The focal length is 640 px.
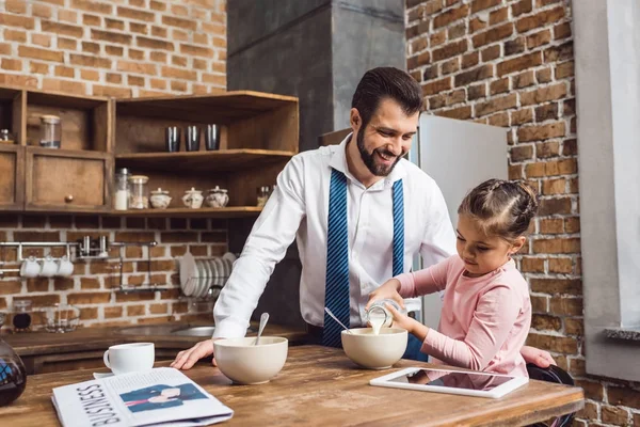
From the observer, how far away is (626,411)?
2457 mm

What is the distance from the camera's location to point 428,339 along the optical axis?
1.46m

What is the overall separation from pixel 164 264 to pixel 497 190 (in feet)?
8.15

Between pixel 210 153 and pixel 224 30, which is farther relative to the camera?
pixel 224 30

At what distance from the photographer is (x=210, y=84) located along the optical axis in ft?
12.7

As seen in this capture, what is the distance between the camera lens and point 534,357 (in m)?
1.60

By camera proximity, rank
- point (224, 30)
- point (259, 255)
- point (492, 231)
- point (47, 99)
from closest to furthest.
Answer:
point (492, 231) → point (259, 255) → point (47, 99) → point (224, 30)

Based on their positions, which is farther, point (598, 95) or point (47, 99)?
point (47, 99)

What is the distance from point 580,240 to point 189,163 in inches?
78.2

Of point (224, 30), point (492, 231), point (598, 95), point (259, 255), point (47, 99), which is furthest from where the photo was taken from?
point (224, 30)

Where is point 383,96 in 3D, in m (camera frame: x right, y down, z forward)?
(0.19, -0.34, 1.88)

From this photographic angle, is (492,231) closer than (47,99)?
Yes

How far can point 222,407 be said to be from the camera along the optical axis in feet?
3.38

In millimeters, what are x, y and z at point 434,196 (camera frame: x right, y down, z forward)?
(376, -54, 2115)

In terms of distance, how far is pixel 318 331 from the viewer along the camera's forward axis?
2107mm

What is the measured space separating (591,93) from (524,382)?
5.49ft

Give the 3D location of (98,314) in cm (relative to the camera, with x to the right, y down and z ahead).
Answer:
(-117, 54, 342)

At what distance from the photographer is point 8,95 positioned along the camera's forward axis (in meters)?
3.05

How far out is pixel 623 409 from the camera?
247 centimetres

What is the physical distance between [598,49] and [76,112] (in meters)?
2.51

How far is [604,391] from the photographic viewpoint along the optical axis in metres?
2.54

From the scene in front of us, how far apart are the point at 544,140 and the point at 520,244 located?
4.42 ft

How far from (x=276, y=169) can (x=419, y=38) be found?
1023mm
